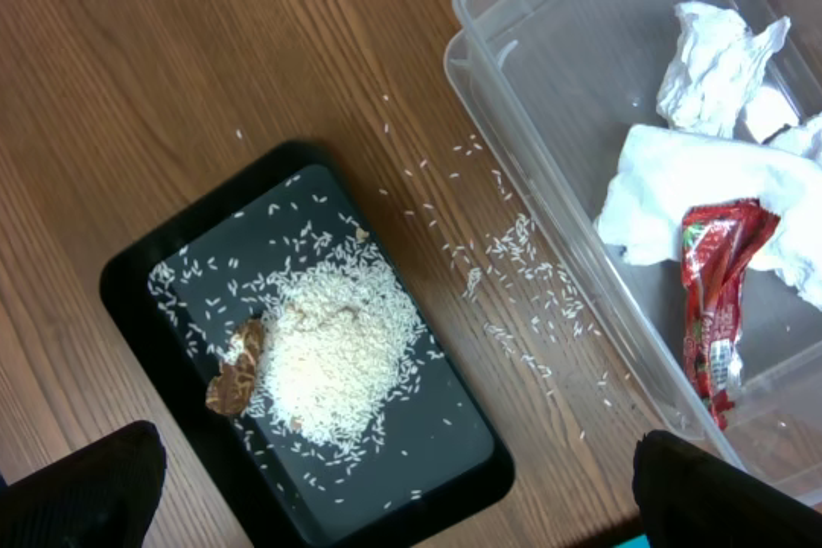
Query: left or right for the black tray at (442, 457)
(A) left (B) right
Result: B
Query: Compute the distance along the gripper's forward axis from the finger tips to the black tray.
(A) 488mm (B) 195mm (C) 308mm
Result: B
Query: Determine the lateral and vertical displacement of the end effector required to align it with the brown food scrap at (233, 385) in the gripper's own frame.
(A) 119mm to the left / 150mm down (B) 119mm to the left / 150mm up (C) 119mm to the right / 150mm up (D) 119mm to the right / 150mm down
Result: A
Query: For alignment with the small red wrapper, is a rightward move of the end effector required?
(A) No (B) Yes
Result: B
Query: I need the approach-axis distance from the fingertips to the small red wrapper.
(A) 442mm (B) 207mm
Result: B
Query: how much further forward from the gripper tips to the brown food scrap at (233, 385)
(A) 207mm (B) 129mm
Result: A
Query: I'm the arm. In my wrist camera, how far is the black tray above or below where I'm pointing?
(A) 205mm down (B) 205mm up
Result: A
